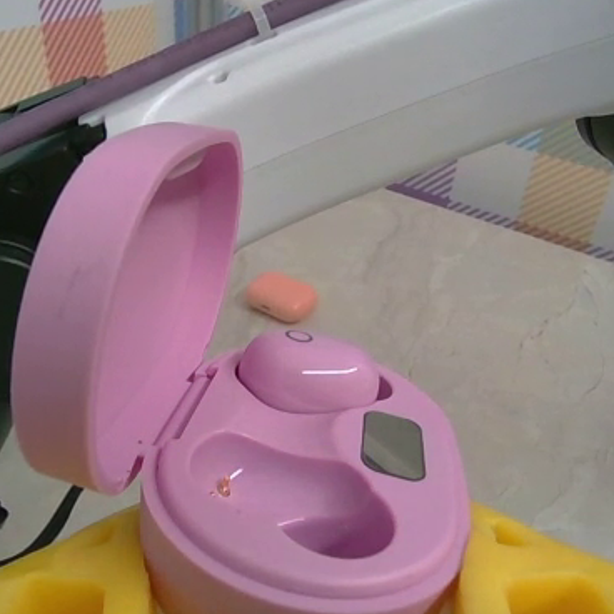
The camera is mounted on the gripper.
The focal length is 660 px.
Which should a helper touch first if told to work through the objects from left to right in this photo, the lid or the seated earbud at <297, 372>? Answer in JSON.
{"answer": "the lid"}
If I tell someone to run a cable straight from the camera to one object, which needs more cable, the lid or the seated earbud at <297, 372>? Answer in JSON.
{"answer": "the seated earbud"}
In the camera view, does sliding the seated earbud at <297, 372> away from the lid mean moving it right or left? Answer in JSON.
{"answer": "right"}
